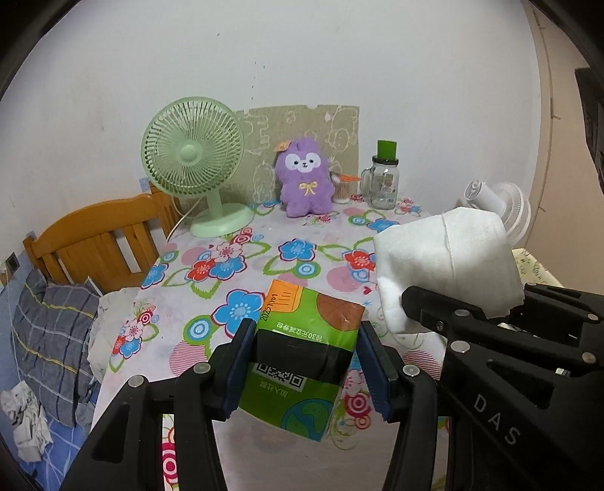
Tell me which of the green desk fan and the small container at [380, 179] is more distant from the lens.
small container

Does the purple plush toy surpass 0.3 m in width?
nope

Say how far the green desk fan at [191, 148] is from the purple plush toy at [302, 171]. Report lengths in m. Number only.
0.277

